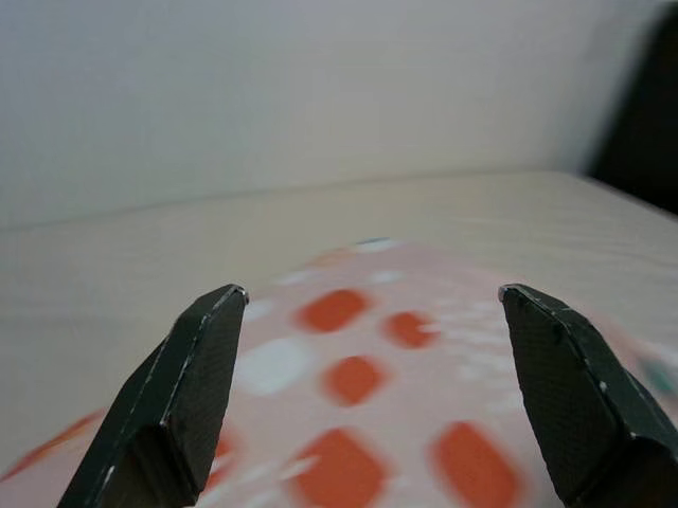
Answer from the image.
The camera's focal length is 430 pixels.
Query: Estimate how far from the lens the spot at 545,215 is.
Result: approximately 90.2 cm
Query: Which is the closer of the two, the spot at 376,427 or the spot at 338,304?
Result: the spot at 376,427
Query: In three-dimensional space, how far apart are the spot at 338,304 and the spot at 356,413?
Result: approximately 11.3 cm
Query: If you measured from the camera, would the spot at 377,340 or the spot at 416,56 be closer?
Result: the spot at 377,340
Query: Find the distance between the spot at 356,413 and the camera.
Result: approximately 28.8 cm
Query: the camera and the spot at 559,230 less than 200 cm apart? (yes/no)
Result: yes
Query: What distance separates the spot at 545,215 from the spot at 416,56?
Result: approximately 42.0 cm
